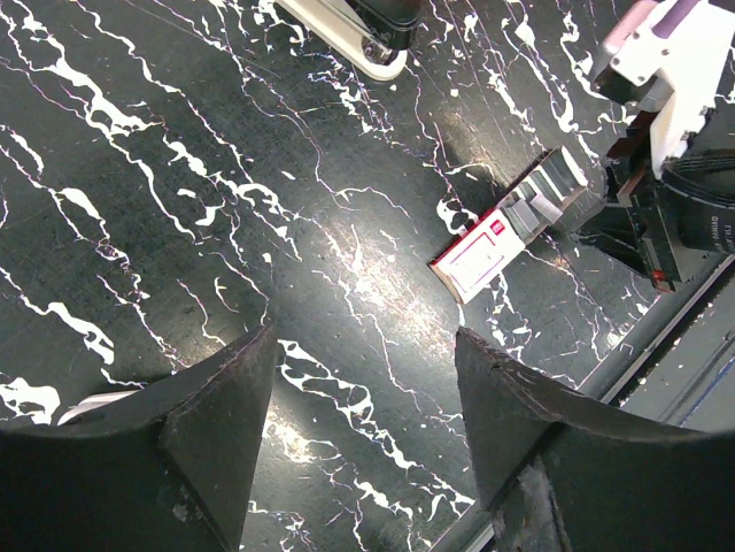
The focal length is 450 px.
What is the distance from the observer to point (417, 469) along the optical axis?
0.35 metres

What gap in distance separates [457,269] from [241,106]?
193 mm

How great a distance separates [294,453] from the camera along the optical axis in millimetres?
326

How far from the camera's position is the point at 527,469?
84 millimetres

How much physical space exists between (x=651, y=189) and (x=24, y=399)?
39.0 centimetres

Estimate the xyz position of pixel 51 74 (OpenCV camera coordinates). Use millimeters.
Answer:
(-199, -129, 277)

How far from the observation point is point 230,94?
0.994 ft

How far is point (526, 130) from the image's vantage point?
0.36m

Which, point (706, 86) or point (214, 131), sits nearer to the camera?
point (706, 86)

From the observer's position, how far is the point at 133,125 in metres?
0.29

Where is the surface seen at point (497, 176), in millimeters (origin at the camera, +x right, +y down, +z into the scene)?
(102, -82, 355)

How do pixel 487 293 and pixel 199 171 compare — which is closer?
pixel 199 171

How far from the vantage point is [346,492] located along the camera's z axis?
338 millimetres

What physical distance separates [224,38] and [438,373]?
0.28 meters

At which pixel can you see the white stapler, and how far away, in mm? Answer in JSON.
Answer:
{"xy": [356, 35], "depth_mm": 313}

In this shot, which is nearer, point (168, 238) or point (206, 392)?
point (206, 392)

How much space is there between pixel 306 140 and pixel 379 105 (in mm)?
61

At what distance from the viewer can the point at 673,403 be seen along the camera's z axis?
410mm
